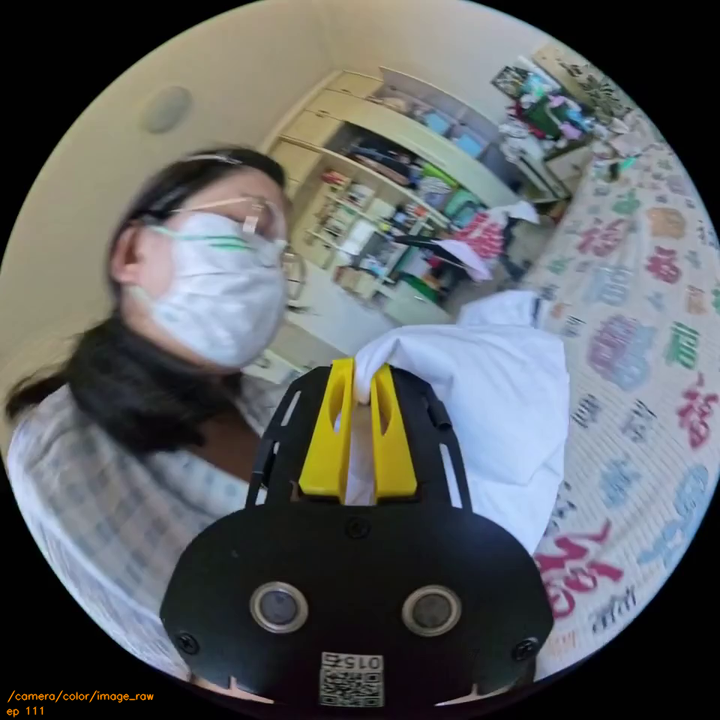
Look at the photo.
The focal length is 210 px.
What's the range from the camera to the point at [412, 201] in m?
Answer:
1.55
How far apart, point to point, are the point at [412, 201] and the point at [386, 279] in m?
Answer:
0.79
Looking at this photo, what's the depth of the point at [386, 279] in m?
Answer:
1.94
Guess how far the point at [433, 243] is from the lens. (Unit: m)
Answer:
0.94
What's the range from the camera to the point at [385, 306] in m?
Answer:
2.04
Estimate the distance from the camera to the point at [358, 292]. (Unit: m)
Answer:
1.99
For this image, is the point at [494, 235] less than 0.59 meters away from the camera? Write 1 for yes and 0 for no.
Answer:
0
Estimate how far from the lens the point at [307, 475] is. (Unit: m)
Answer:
0.06
